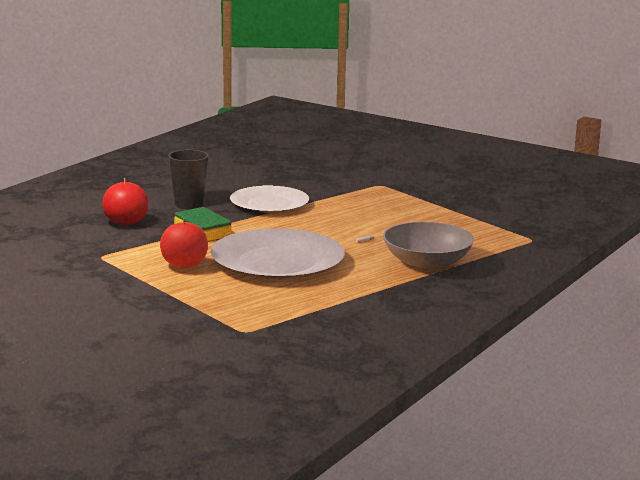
depth at the plate at (269, 198):
2.64m
lens-to-cup at (188, 177) distance:
2.56m
Distance (the cup at (188, 177), the bowl at (428, 240)):
0.47m
lens-to-bowl at (428, 240) distance:
2.41m
far object the spot at (467, 371) vs the spot at (629, 11):
The spot at (629, 11)
